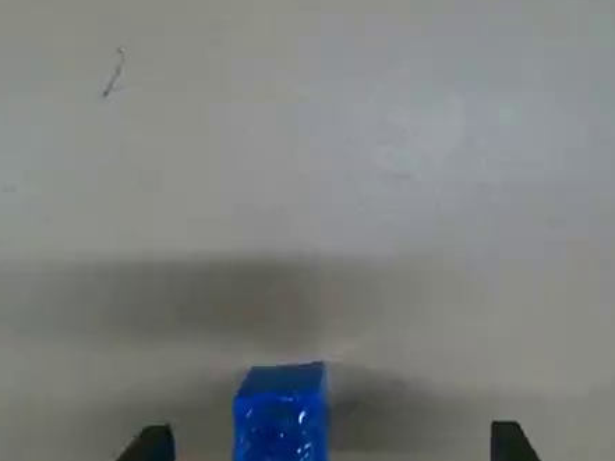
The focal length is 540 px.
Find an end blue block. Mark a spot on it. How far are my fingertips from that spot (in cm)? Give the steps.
Where the fingertips would meet: pixel (337, 428), depth ≈ 15.6 cm
End blue block: pixel (279, 407), depth ≈ 16.9 cm
Ahead = object depth − fingertip depth = 16.9 − 15.6 = 1.3 cm
Right of the fingertips ≈ -1.9 cm
Down from the fingertips ≈ -0.2 cm
Distance = √(ahead² + right² + down²) = √(1.3² + (-1.9)² + (-0.2)²) = 2.3 cm
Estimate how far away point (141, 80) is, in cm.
20.7
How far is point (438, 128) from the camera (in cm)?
21.3
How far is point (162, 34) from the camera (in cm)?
20.6
